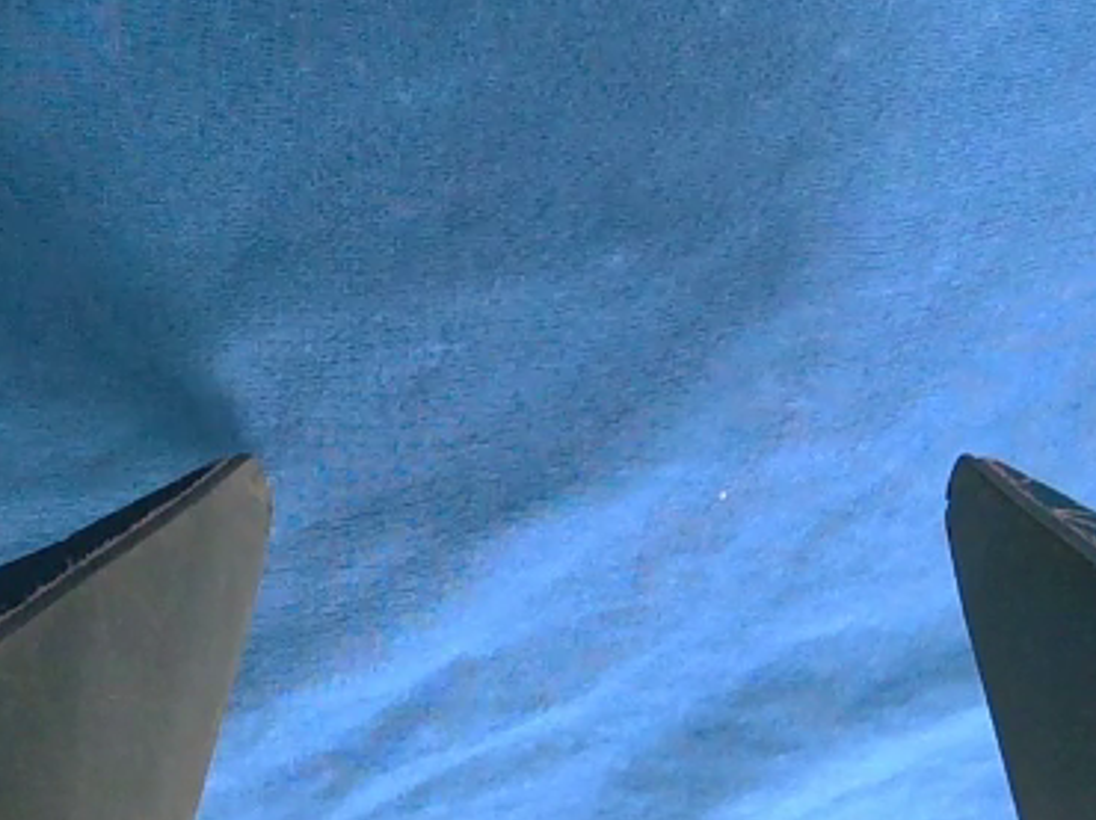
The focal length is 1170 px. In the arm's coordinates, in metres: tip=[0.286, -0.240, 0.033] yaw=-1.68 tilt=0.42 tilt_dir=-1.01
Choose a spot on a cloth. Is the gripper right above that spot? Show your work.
Cloth: at (623, 90)
Where the gripper would land: (546, 387)
Error right in the picture ≈ 0.011 m
Error up in the picture ≈ 0.045 m
Picture right, in the arm's axes = (cos(yaw), sin(yaw)) = (cos(-1.68), sin(-1.68)) = (-0.109, -0.994)
Picture up, in the arm's axes = (-sin(yaw), cos(yaw)) = (0.994, -0.109)
Move = error right × picture right + error up × picture up = 0.011 × (-0.109, -0.994) + 0.045 × (0.994, -0.109) = (0.044, -0.016) m
Goal = tip + move = (0.286, -0.240) + (0.044, -0.016) = (0.330, -0.256) m
Length of the move = √(0.044² + (-0.016)²) = 0.047 m
Lined up (within 0.02 m)? 0.047 ≥ 0.02, so no
